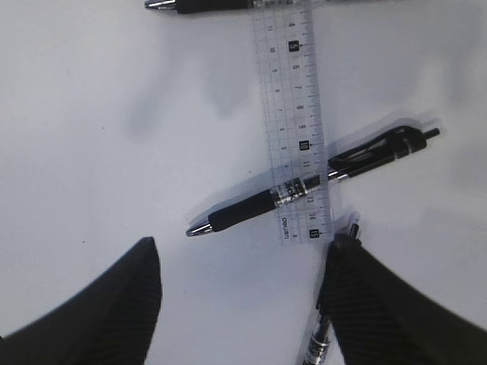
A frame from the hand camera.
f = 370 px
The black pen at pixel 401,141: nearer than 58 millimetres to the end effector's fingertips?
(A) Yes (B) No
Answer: (B)
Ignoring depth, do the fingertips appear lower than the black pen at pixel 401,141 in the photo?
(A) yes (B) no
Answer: (A)
